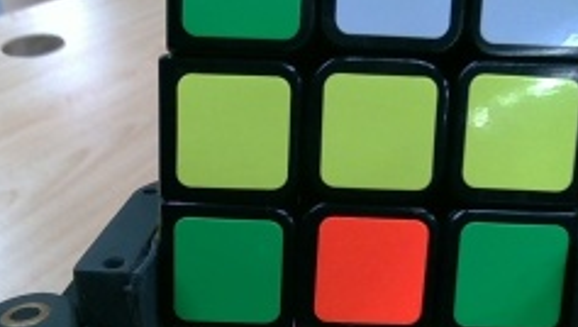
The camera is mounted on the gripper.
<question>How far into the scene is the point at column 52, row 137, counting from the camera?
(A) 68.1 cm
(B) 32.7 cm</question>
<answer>B</answer>
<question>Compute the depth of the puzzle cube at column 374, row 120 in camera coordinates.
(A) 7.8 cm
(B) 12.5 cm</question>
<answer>A</answer>
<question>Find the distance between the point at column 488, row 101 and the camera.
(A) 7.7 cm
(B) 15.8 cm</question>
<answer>A</answer>
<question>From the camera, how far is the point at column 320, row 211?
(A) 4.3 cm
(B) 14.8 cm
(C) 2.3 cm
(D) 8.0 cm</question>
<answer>D</answer>
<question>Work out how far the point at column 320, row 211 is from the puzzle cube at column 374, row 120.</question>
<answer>1.6 cm</answer>
